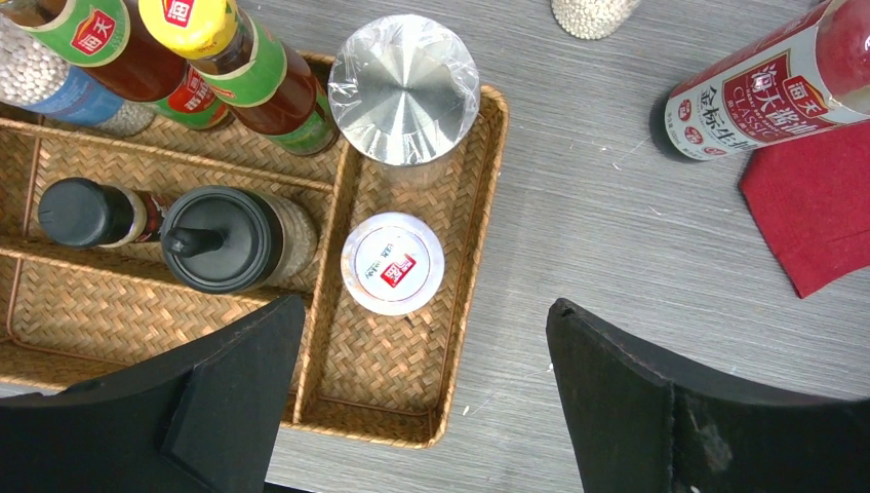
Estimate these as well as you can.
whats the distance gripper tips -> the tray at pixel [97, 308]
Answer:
34 cm
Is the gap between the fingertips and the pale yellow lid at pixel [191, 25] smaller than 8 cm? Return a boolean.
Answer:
false
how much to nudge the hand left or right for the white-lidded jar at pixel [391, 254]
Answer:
left: 2 cm
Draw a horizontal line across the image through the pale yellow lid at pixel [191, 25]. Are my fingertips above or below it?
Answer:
below
